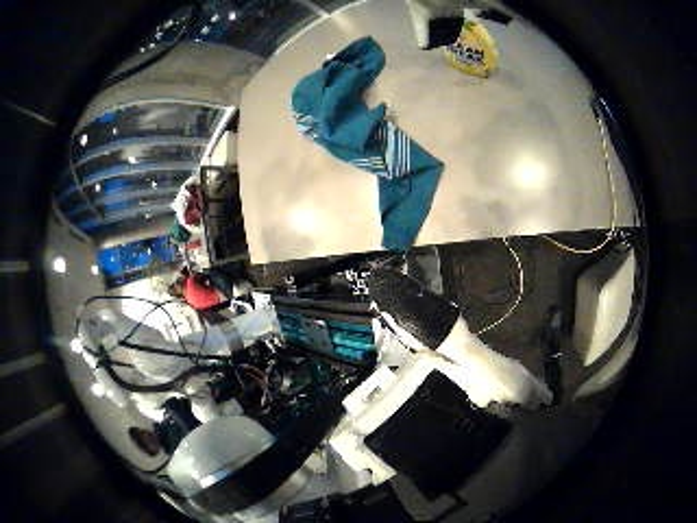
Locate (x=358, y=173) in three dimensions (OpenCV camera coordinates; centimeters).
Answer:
(2.2, -17.2, 31.2)

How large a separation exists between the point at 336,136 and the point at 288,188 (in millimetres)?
245

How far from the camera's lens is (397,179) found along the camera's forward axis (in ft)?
0.835

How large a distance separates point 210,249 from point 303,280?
3.983ft

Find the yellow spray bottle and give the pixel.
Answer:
(475, 49)

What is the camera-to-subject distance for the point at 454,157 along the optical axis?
21.4 centimetres

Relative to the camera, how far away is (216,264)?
1154mm

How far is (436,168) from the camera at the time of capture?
22.5cm

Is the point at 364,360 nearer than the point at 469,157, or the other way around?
the point at 469,157

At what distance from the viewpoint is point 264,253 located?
550 mm

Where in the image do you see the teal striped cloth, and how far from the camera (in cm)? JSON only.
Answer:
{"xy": [371, 140], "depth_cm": 24.2}

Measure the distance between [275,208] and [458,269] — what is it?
0.956 meters

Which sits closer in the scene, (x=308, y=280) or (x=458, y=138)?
(x=458, y=138)

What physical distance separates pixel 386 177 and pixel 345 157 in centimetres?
9.1

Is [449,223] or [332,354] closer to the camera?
[449,223]

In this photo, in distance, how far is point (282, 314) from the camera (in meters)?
0.461

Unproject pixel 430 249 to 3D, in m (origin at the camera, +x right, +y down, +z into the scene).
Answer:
(0.314, -0.032, 0.587)

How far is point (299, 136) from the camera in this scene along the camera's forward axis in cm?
37.6

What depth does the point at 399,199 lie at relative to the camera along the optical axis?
0.269 m
